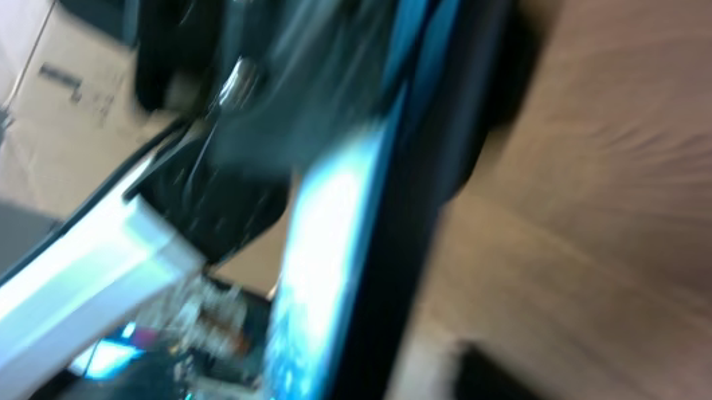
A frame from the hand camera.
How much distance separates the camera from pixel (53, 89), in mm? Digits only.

716

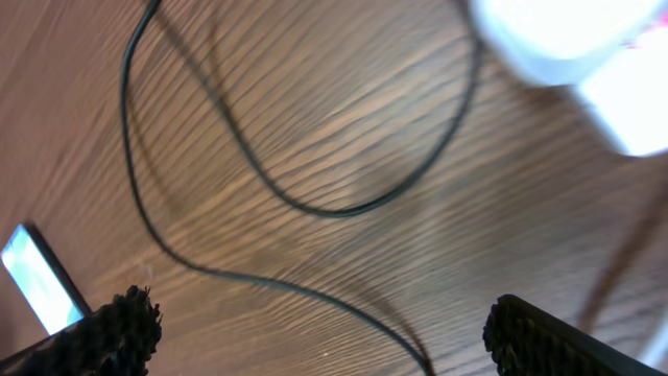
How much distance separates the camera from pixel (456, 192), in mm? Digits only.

190

